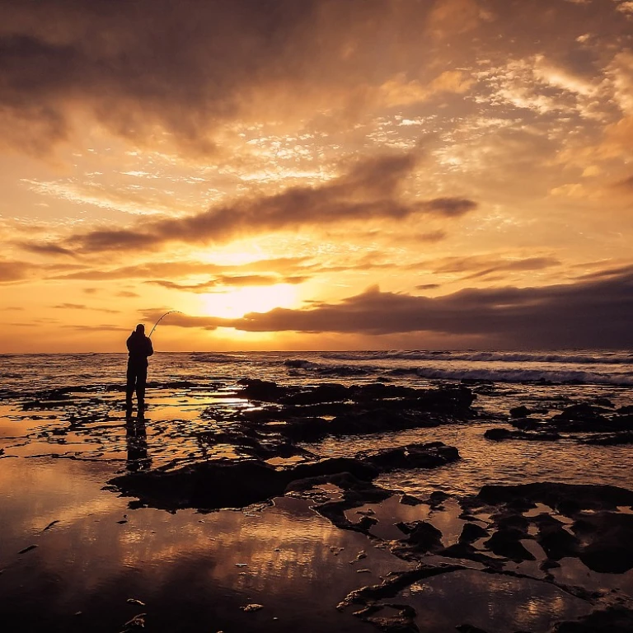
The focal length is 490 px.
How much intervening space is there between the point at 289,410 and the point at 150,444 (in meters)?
6.69

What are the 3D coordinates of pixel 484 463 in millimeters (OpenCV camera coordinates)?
(3279, 2876, 9602)

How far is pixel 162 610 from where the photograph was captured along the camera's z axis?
3752 mm

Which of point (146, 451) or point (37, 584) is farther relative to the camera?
point (146, 451)

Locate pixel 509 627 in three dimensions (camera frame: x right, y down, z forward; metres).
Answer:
(1.44, 2.32, 3.66)

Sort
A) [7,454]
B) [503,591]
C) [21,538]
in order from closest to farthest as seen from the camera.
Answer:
[503,591] → [21,538] → [7,454]

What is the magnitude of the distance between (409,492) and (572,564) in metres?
2.81

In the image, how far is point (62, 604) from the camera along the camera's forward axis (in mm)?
3775

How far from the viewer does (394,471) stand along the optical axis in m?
8.87

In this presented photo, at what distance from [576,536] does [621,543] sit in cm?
48

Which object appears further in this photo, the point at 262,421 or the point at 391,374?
the point at 391,374

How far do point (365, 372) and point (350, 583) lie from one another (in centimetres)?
4633

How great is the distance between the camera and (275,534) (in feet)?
18.0

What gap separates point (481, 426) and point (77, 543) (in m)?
12.7

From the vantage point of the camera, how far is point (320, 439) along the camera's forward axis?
40.9 ft

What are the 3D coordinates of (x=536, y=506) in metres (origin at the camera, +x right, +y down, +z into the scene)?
(2.98, 2.58, 6.67)

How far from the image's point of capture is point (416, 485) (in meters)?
7.81

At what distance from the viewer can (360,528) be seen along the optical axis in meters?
5.75

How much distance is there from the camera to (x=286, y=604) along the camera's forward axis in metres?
3.90

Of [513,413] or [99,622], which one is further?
[513,413]

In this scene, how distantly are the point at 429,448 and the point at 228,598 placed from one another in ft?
24.3

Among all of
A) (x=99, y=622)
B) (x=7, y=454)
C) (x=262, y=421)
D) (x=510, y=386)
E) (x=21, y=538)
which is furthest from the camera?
(x=510, y=386)

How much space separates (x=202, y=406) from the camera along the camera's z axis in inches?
719
